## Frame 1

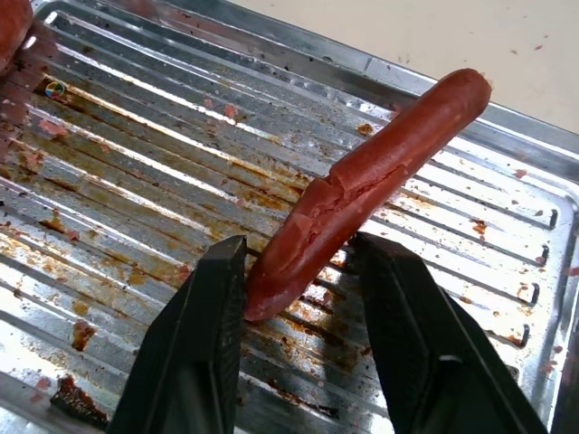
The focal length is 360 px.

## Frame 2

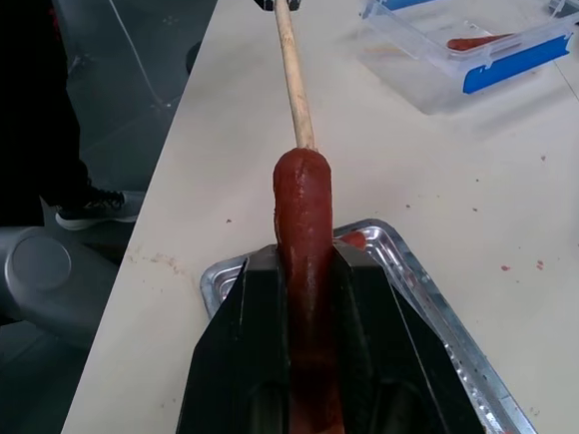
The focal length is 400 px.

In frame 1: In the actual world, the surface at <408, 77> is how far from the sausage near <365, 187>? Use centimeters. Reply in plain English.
Straight-line distance, the surface at <408, 77> to the sausage near <365, 187>: 5.7 cm.
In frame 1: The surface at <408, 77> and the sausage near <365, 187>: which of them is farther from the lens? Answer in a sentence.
Seen from the camera, of the surface at <408, 77> and the sausage near <365, 187> the further one is the surface at <408, 77>.
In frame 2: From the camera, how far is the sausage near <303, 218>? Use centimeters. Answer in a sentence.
The sausage near <303, 218> appears at a camera distance of 8.8 cm.
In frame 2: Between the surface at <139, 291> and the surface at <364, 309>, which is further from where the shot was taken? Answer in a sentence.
Out of the surface at <364, 309> and the surface at <139, 291>, the one further from the camera is the surface at <139, 291>.
